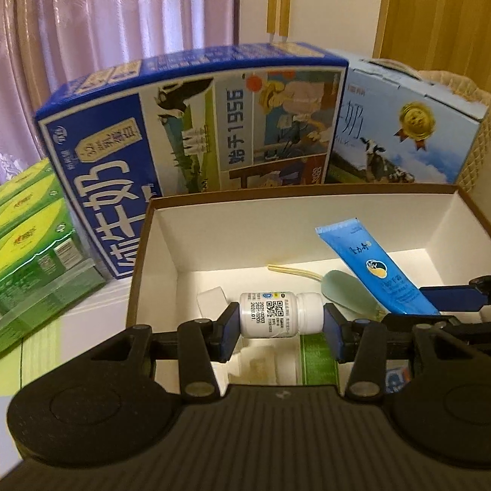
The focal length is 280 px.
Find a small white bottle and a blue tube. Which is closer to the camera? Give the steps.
Small white bottle: pixel (267, 314), depth ≈ 14.4 cm
Blue tube: pixel (347, 237), depth ≈ 21.4 cm
Depths: 14.4 < 21.4
Answer: small white bottle
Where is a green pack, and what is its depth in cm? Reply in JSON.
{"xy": [45, 191], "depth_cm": 26.7}
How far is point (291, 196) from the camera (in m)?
0.263
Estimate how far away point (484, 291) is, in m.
0.145
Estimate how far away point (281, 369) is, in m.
0.252
